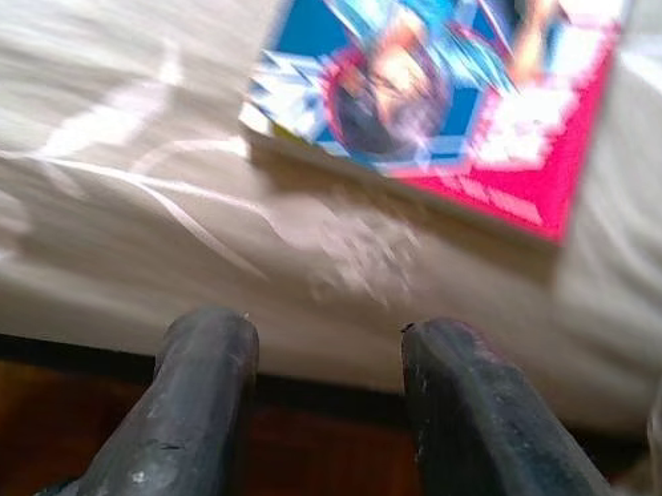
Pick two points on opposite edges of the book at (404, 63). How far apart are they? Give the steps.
True size ≈ 13.9 cm
Opposite edges: (276, 27), (595, 118)
Size in the image = √((595 − 276)² + (118 − 27)²) = 332 px
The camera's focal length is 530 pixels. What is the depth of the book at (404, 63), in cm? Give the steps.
Depth = focal length × true size ÷ size in the image = 530 × 13.9 ÷ 332 = 22.2 cm
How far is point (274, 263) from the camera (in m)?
0.227
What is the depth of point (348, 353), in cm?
25.2
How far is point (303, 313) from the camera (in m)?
0.242
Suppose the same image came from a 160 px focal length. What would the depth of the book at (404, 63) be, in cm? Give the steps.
Depth = focal length × true size ÷ size in the image = 160 × 13.9 ÷ 332 = 6.7 cm
